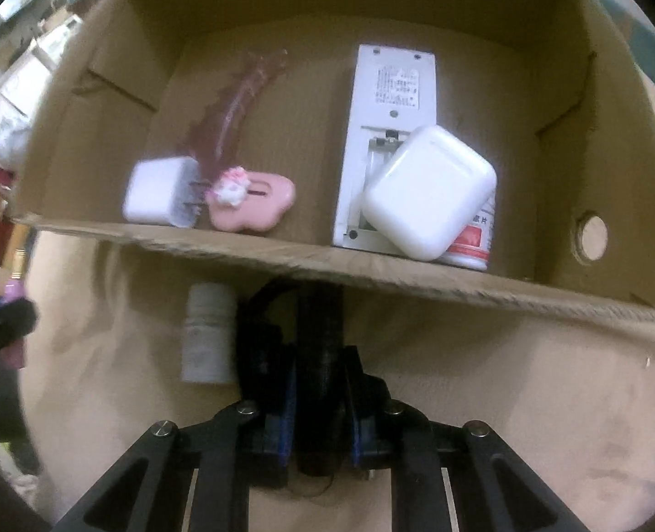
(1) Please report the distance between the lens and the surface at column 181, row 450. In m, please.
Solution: 0.059 m.
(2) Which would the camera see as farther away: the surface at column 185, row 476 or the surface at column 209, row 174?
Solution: The surface at column 209, row 174.
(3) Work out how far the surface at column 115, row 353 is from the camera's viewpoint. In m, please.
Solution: 0.133 m.
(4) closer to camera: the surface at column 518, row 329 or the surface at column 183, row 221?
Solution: The surface at column 518, row 329.
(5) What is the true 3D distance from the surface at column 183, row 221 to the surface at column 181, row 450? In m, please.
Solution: 0.122 m.
